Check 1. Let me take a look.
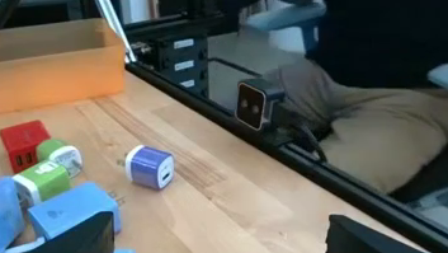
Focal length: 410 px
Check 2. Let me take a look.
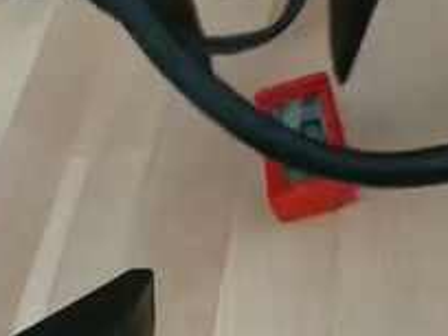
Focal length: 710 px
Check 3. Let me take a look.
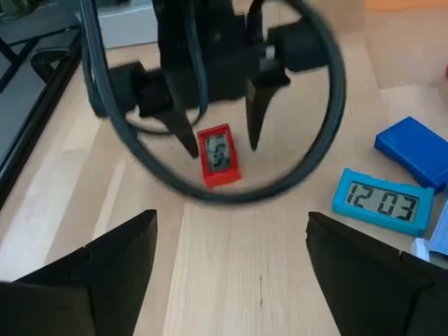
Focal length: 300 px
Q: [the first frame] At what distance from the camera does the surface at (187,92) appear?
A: 56.3 centimetres
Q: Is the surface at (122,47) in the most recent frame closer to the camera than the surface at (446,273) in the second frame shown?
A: no
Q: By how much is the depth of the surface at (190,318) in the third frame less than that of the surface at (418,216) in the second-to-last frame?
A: 4.4 centimetres
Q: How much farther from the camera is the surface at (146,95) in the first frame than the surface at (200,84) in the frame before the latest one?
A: 43.5 centimetres
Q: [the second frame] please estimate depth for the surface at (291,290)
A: 27.4 centimetres
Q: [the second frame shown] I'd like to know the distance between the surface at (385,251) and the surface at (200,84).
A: 16.5 centimetres
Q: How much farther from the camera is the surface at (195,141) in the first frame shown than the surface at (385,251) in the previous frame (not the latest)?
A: 17.7 centimetres
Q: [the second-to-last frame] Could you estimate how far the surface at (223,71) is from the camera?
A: 35.8 centimetres
